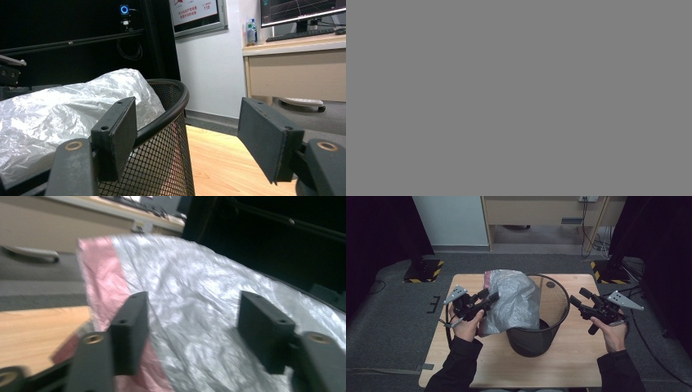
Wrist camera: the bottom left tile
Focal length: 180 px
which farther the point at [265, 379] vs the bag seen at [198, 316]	bag seen at [198, 316]
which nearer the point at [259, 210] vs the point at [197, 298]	point at [197, 298]
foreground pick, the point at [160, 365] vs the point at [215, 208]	point at [160, 365]
